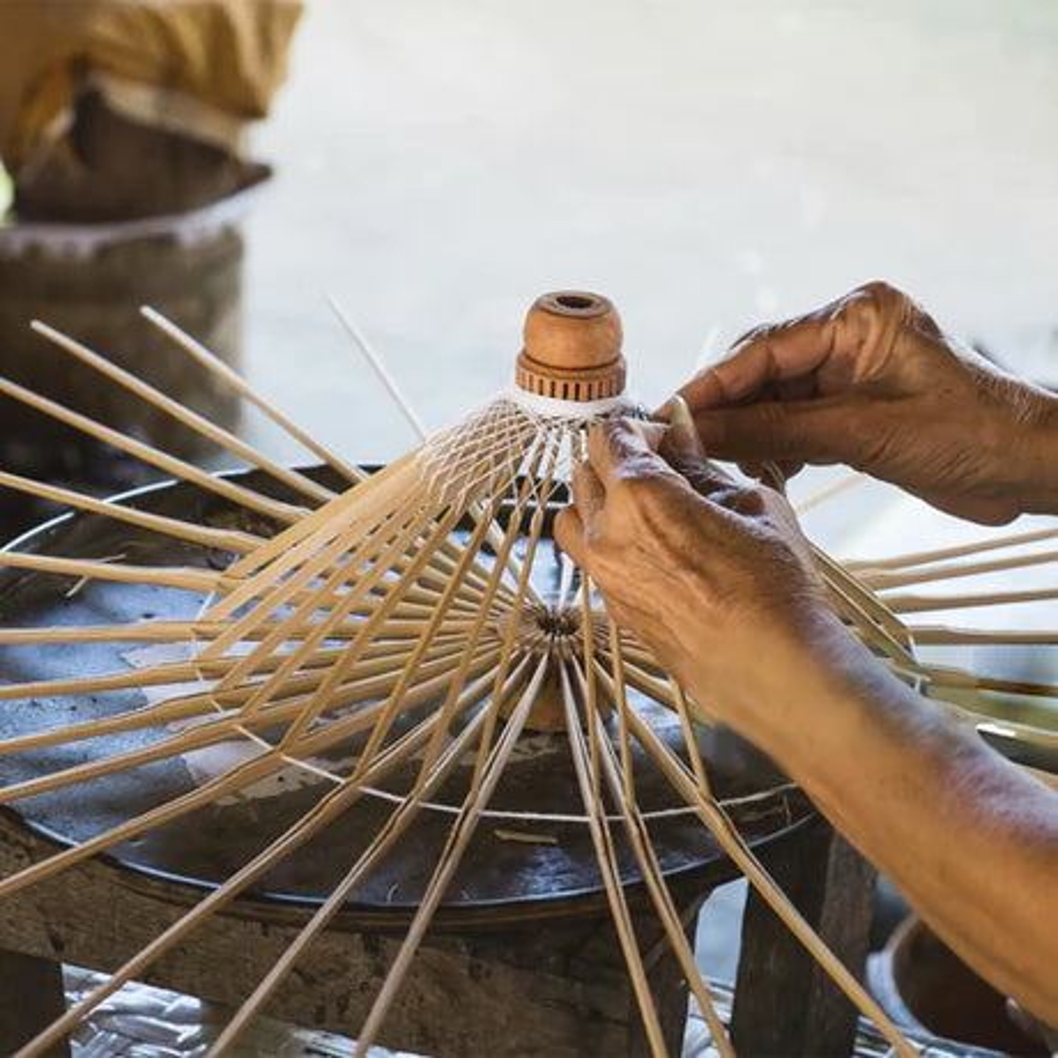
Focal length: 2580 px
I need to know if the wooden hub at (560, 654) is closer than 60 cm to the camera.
no

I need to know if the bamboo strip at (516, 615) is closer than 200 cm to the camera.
yes

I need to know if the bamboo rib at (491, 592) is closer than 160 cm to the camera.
yes

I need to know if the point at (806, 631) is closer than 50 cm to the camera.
no

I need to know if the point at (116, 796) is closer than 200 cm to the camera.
yes

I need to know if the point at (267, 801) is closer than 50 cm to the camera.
no

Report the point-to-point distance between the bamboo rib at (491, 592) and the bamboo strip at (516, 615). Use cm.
about 2 cm

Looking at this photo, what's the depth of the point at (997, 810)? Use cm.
about 102 cm

